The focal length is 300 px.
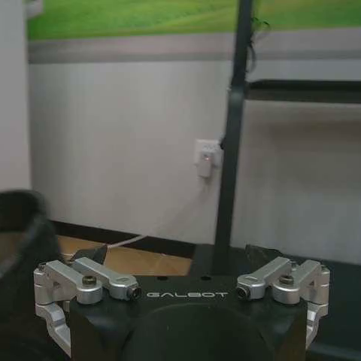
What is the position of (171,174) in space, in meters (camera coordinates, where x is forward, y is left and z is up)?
(1.058, 0.031, 0.019)

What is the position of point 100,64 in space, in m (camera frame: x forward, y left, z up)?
(1.048, 0.288, 0.415)

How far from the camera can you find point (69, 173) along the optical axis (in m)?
1.16

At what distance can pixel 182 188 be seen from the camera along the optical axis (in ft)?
3.47

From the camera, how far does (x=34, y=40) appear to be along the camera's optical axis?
108.4cm

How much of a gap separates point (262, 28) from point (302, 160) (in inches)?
16.70

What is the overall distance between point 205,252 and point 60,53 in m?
0.89

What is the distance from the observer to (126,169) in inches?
43.18

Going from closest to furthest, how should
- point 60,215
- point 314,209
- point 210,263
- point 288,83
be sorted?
point 288,83
point 210,263
point 314,209
point 60,215

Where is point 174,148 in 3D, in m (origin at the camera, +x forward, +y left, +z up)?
(1.038, 0.020, 0.110)

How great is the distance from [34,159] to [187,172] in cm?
64.6

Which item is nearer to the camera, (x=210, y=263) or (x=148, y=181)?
(x=210, y=263)

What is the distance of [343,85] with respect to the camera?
63.0 centimetres

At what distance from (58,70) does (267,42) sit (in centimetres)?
74.4

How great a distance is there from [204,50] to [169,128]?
0.28 m

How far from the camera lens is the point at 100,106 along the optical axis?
1.08 meters

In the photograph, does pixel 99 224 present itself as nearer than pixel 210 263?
No

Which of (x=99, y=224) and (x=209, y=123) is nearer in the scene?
(x=209, y=123)

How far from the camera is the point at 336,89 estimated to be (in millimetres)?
640

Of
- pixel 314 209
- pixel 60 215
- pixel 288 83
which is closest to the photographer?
pixel 288 83

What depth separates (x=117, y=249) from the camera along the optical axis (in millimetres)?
1112

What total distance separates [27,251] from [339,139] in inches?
36.12

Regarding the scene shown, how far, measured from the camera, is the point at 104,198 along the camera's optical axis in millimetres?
1140
